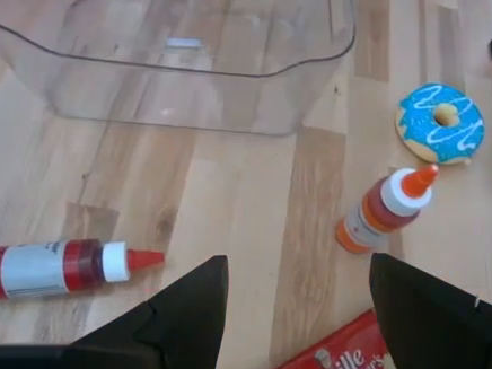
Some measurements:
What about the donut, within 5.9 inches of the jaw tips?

nope

